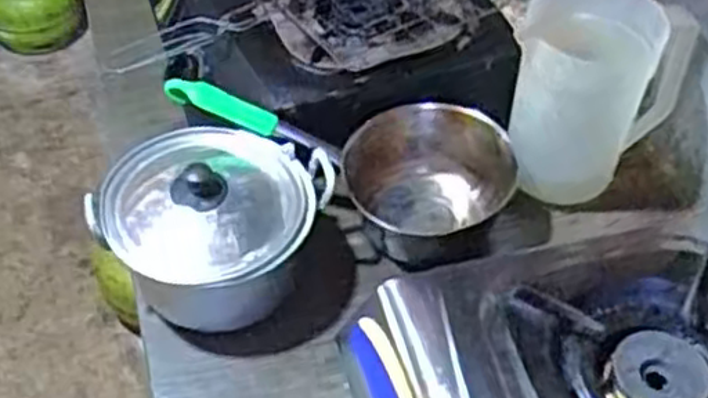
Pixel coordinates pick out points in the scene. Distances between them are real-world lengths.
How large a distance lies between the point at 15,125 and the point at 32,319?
48.6cm

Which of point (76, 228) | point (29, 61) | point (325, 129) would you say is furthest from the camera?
point (29, 61)

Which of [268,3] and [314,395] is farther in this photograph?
[268,3]

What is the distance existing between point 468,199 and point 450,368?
29.8cm

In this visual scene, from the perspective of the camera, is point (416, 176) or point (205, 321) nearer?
point (205, 321)

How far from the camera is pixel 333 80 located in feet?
3.218

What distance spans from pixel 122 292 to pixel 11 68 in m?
0.882

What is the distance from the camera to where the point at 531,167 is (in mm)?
1014

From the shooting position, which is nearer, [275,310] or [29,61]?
[275,310]

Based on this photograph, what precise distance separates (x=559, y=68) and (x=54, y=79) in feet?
4.916

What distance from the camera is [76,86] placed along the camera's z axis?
201.7 centimetres

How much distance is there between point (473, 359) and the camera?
2.516 ft

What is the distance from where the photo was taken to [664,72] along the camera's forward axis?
0.955 meters

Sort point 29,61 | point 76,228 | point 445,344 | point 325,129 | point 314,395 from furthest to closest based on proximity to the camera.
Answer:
point 29,61 → point 76,228 → point 325,129 → point 314,395 → point 445,344

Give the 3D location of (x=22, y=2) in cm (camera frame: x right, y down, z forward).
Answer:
(-78.7, -46.8, 202.1)

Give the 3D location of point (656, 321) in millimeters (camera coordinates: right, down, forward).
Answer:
(256, 103, 804)

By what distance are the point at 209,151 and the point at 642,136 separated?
0.487 metres

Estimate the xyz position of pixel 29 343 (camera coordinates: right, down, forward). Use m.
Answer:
(-0.617, 0.276, 1.653)

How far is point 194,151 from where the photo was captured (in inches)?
35.50

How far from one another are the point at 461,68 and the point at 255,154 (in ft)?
0.871

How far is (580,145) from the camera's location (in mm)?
978

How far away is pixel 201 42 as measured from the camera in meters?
1.007

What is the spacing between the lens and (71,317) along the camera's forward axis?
1.692 metres
